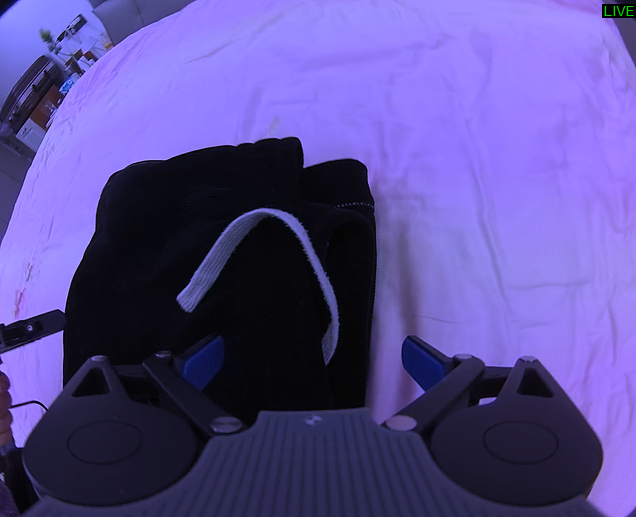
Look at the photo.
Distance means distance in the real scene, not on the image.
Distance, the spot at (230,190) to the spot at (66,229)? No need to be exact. Roughly 19 inches.
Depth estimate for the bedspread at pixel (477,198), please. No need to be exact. 8 inches or so.
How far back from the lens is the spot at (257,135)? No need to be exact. It's about 12 inches away.
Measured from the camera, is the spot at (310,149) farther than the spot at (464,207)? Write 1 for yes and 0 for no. 1
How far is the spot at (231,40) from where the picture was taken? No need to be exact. 17 inches from the camera.
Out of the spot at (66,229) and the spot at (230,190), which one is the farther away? The spot at (66,229) is more distant.
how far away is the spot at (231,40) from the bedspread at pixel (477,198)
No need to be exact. It comes to 21 inches.
